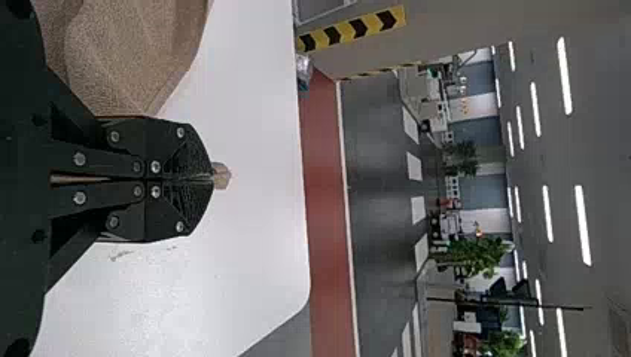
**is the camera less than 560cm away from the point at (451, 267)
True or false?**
false

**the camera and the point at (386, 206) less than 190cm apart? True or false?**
false

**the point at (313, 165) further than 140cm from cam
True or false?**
true

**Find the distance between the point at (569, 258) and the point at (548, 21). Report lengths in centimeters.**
554

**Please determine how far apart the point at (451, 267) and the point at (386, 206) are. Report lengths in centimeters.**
539

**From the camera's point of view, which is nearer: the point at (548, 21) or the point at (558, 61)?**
point at (548, 21)

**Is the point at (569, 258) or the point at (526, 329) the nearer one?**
point at (569, 258)

